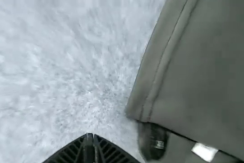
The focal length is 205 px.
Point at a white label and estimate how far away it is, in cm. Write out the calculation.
Position in the image: (205, 151)
Endpoints: (193, 146), (213, 156)
Apparent size = √((213 - 193)² + (156 - 146)²) = 22 px
Physical size ≈ 2.0 cm
Depth = focal length × physical size / apparent size = 205 × 2.0 / 22 = 18.6 cm
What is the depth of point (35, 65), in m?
0.15
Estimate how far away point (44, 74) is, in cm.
15.4
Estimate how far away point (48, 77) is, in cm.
15.4
